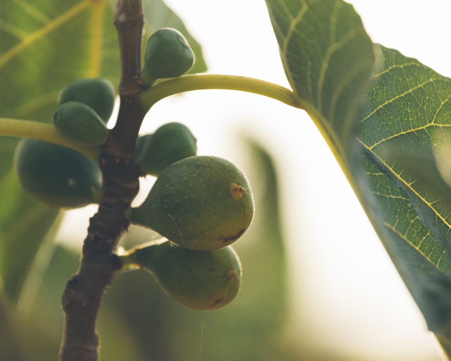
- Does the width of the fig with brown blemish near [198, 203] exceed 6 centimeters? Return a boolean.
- False
